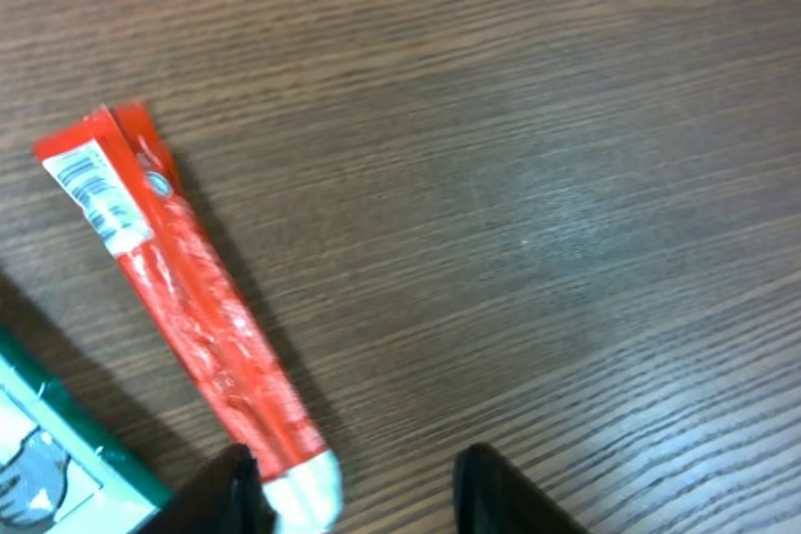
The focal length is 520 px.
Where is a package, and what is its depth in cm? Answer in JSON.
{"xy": [109, 160], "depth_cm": 14.8}
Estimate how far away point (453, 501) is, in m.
0.187
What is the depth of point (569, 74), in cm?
19.3
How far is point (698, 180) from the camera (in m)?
0.209
